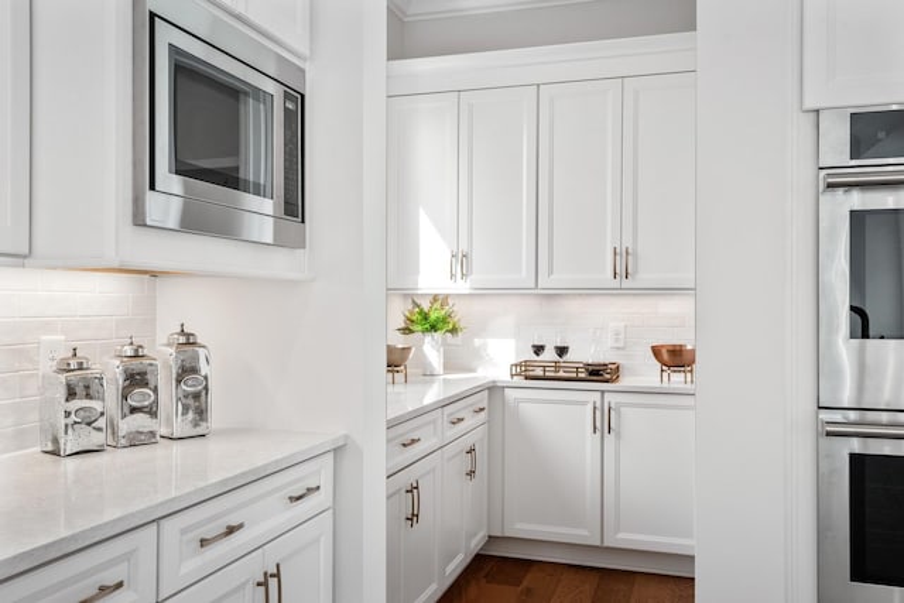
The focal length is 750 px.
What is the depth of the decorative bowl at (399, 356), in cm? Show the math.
Endpoints: (386, 351), (412, 351)
True span ~ 12.0 cm
Span in the image = 412 - 386 = 26 px
Depth = focal length * true span / span in the image = 750 * 12.0 / 26 = 346.2 cm
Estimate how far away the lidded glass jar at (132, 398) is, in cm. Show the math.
Endpoints: (131, 336), (132, 446)
True span ~ 26.5 cm
Span in the image = sqrt((132 - 131)**2 + (446 - 336)**2) = 110 px
Depth = focal length * true span / span in the image = 750 * 26.5 / 110 = 180.7 cm
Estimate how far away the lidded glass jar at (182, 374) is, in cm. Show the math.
Endpoints: (182, 322), (183, 439)
True span ~ 29.9 cm
Span in the image = sqrt((183 - 182)**2 + (439 - 322)**2) = 117 px
Depth = focal length * true span / span in the image = 750 * 29.9 / 117 = 191.7 cm
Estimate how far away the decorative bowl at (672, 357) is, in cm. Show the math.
Endpoints: (653, 356), (695, 355)
True span ~ 20.0 cm
Span in the image = sqrt((695 - 653)**2 + (356 - 355)**2) = 42 px
Depth = focal length * true span / span in the image = 750 * 20.0 / 42 = 357.1 cm
